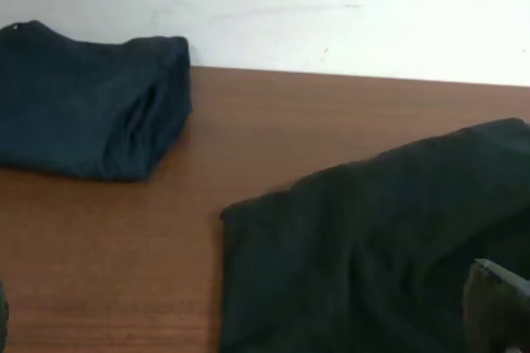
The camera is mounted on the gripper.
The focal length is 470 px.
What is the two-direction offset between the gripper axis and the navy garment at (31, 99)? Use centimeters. left 18.7cm / down 9.5cm
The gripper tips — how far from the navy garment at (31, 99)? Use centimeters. 38.0cm
